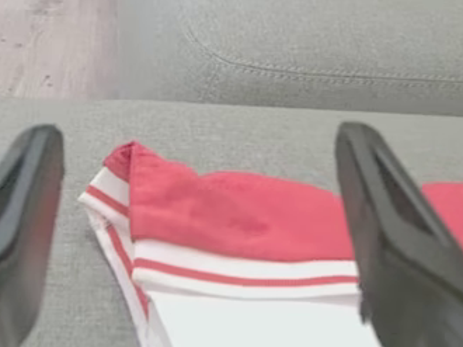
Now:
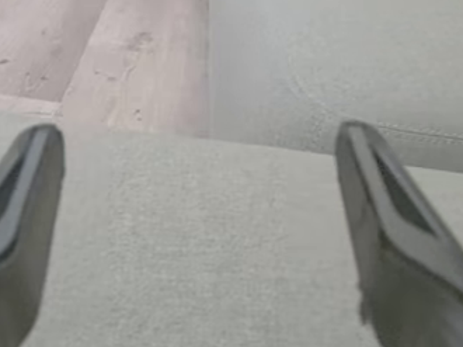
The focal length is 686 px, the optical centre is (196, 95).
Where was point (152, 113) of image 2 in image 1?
[62, 77]
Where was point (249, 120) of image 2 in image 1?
[148, 75]
